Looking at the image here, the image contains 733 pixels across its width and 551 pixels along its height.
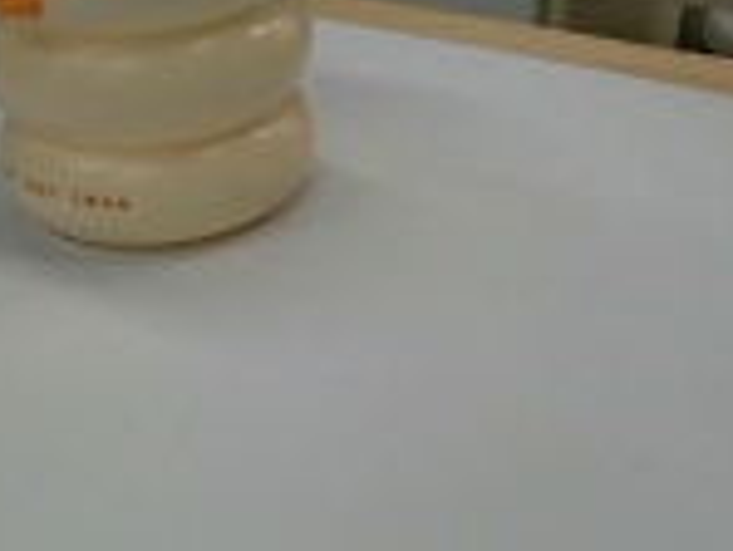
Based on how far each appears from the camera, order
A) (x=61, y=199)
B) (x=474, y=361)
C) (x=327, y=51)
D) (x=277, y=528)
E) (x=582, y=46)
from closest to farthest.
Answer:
(x=277, y=528) < (x=474, y=361) < (x=61, y=199) < (x=327, y=51) < (x=582, y=46)

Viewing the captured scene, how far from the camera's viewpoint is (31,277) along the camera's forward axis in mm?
317

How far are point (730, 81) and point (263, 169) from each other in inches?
9.99

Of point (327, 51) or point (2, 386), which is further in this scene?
point (327, 51)

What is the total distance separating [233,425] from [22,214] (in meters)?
0.140

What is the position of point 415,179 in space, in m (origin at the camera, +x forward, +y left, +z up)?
(0.370, -0.016, 0.032)

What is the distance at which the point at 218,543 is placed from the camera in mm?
221

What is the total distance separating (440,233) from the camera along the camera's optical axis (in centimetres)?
33.6

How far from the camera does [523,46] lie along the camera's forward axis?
0.533 metres

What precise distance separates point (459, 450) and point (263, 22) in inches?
5.50

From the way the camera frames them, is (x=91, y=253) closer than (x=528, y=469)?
No

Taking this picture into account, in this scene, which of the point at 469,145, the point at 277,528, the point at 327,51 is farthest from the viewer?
the point at 327,51

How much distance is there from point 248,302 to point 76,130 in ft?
0.227

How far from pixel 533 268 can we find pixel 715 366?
6.3 cm

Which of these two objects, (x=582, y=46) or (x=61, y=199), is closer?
(x=61, y=199)

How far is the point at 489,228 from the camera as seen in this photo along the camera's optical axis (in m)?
0.340

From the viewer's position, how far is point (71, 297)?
306 millimetres

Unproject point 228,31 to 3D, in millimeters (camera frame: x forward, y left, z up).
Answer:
(305, 39, 67)

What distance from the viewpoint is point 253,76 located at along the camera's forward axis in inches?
12.23

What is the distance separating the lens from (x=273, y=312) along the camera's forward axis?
0.298 m

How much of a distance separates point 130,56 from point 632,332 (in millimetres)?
154

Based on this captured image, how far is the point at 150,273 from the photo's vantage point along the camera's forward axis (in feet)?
1.043

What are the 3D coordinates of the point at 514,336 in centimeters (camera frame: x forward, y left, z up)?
(28.8, -3.9, -1.7)
